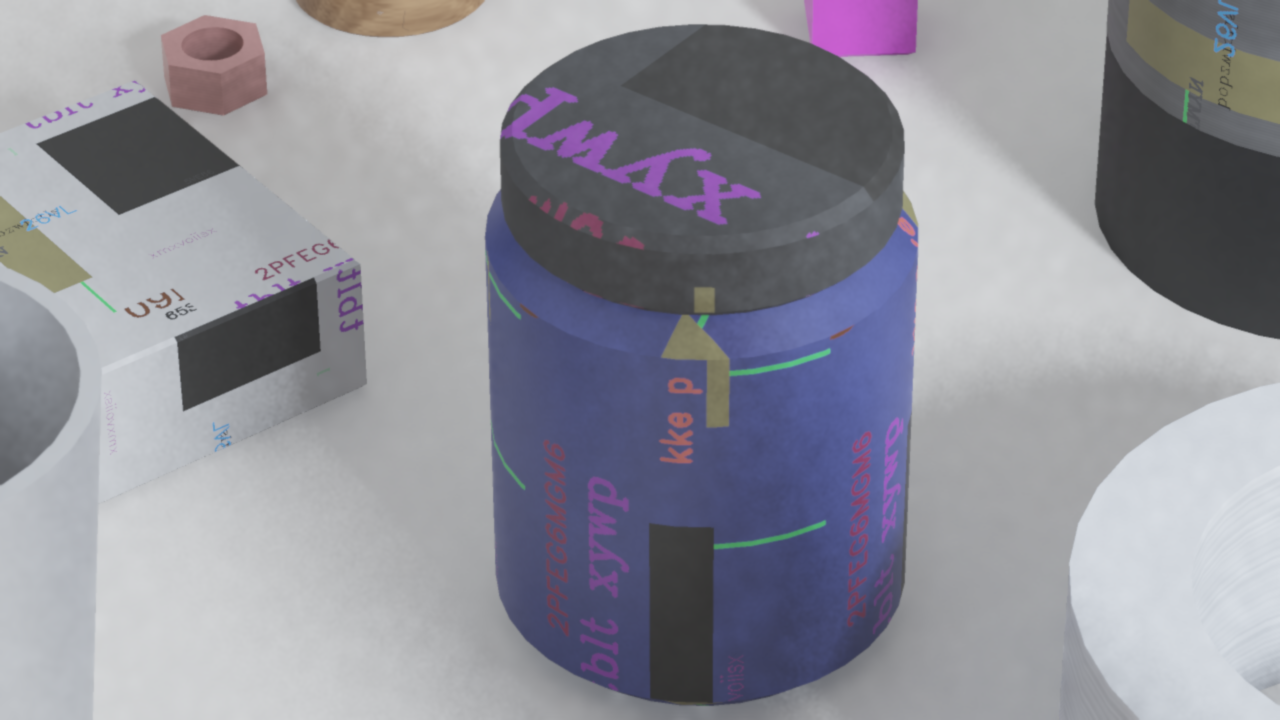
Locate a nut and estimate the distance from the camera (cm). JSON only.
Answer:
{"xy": [214, 65], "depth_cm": 85.4}

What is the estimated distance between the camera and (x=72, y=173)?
2.598ft

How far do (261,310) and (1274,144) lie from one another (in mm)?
183

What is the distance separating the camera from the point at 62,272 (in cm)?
76.7

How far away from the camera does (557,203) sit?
66.6cm

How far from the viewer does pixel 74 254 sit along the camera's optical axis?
77.1 cm

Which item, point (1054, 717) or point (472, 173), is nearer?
point (1054, 717)

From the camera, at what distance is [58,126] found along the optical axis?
804 millimetres

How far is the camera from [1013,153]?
2.777ft

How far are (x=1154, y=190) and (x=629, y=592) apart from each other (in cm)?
15.6

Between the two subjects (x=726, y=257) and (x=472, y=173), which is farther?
(x=472, y=173)

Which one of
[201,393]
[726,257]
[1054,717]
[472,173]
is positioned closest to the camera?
[726,257]

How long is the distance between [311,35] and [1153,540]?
0.271m

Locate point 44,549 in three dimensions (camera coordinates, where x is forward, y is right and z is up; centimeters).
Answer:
(60.6, -8.3, -2.7)

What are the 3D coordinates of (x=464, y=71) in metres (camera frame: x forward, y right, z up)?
(0.871, -0.035, 0.058)

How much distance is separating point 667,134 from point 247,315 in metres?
0.111

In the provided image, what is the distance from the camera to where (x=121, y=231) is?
0.777 meters

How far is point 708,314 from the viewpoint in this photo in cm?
66.6
